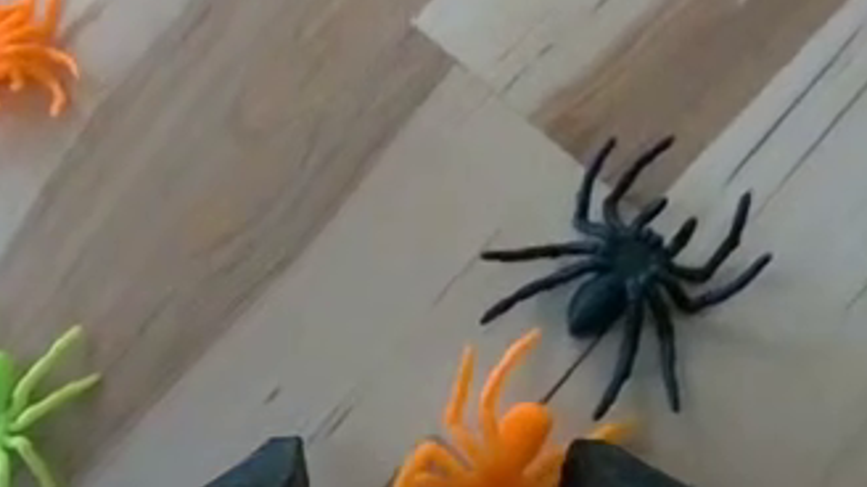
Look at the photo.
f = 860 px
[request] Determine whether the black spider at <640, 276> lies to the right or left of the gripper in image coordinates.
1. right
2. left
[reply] 1
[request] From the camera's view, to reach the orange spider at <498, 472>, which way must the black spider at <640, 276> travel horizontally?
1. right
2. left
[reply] 2
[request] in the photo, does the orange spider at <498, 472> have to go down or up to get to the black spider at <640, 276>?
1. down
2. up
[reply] 2
